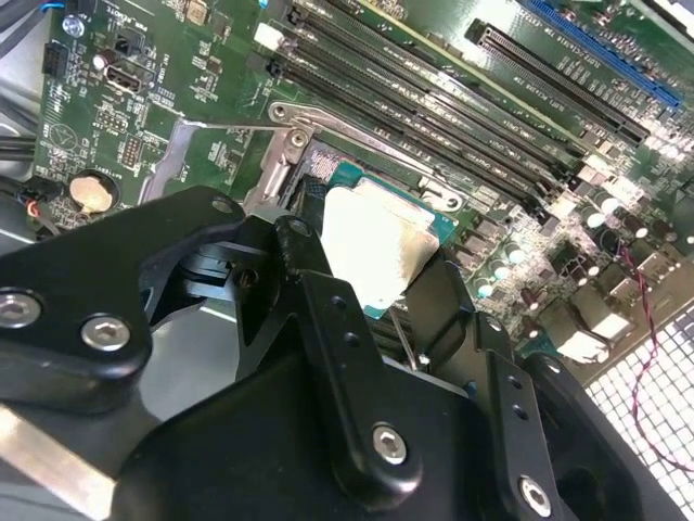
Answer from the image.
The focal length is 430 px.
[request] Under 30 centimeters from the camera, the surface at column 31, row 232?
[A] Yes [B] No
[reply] [A] Yes
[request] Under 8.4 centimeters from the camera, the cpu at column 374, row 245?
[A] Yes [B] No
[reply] [B] No
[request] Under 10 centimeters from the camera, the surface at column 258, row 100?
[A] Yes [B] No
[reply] [B] No
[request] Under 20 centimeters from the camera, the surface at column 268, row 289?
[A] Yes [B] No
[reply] [A] Yes
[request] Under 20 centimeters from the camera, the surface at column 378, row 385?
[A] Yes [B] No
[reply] [A] Yes
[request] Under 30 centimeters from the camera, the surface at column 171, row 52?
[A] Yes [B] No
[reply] [A] Yes
